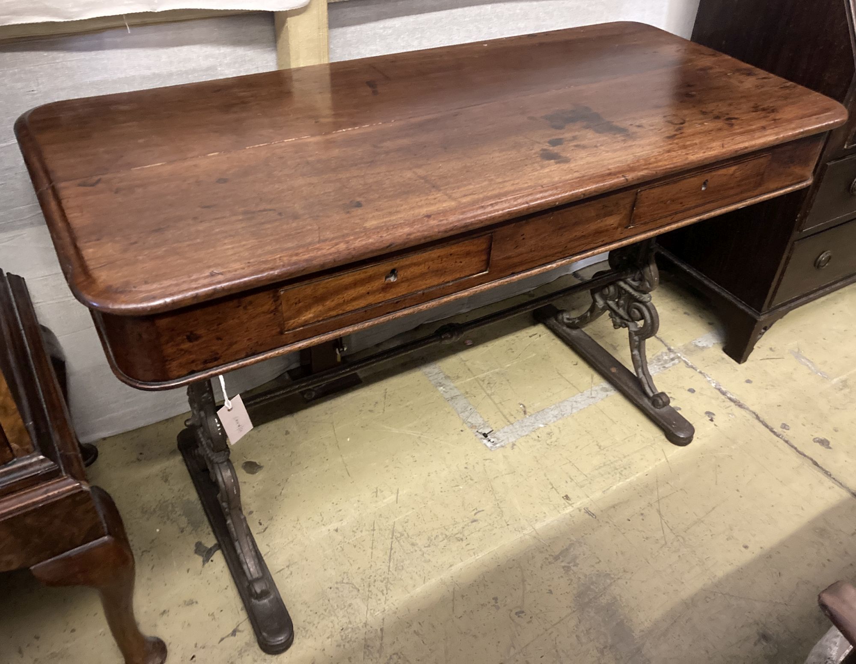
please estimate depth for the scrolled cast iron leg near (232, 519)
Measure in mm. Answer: ~1907mm.
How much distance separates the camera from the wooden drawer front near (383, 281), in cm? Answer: ~154.5cm.
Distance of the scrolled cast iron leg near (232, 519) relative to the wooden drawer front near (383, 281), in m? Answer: ~0.636m.
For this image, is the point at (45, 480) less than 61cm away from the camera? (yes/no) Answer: No.
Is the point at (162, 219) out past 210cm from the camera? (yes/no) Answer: No.
